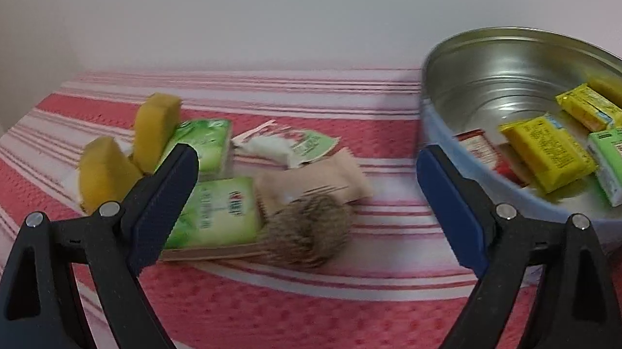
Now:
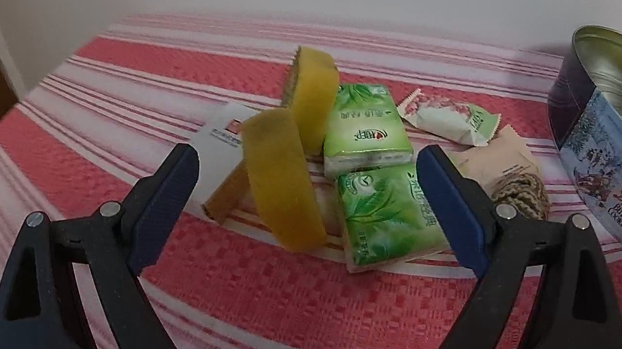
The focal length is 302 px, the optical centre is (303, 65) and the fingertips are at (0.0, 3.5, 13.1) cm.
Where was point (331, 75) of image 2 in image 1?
[162, 113]
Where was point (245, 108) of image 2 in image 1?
[129, 144]
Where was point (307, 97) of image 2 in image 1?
[144, 130]
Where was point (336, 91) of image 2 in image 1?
[176, 126]
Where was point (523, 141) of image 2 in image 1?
[358, 162]
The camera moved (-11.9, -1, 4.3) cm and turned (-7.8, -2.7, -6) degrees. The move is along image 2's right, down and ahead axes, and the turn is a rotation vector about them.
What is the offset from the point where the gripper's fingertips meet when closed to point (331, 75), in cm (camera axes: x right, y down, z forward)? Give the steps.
In image 1: (162, 113)
Lens distortion: too large to triangulate
Estimated depth ≈ 17.5 cm
Right of the camera = (x − centre x) × depth / focal length = (331 − 303) × 17.5 / 302 = 1.6 cm
Down from the camera = (y − centre y) × depth / focal length = (75 − 65) × 17.5 / 302 = 0.6 cm
Offset = (right, down, depth) − fingertips = (1.6, 0.6, 17.5) − (0.0, 3.5, 13.1) = (1.6, -2.9, 4.4) cm
Would the fingertips close on that exact spot? no
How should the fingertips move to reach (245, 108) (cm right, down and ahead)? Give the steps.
In image 1: (129, 144)
Lens distortion: too large to triangulate
Estimated depth ≈ 21.7 cm
Right of the camera = (x − centre x) × depth / focal length = (245 − 303) × 21.7 / 302 = -4.2 cm
Down from the camera = (y − centre y) × depth / focal length = (108 − 65) × 21.7 / 302 = 3.1 cm
Offset = (right, down, depth) − fingertips = (-4.2, 3.1, 21.7) − (0.0, 3.5, 13.1) = (-4.2, -0.4, 8.6) cm
Would the fingertips close on that exact spot? no
